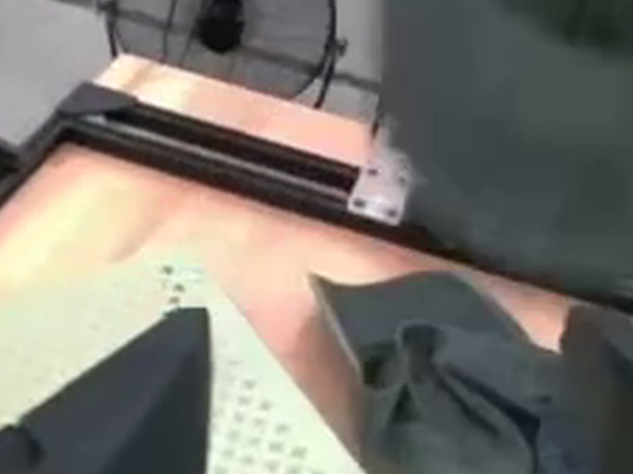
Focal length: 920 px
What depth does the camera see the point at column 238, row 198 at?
861 mm.
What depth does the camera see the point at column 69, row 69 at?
2628 mm.
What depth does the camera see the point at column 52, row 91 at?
2522 mm.
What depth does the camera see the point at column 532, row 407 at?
683 mm.
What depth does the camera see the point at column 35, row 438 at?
73 mm.
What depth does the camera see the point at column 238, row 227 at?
832 mm.
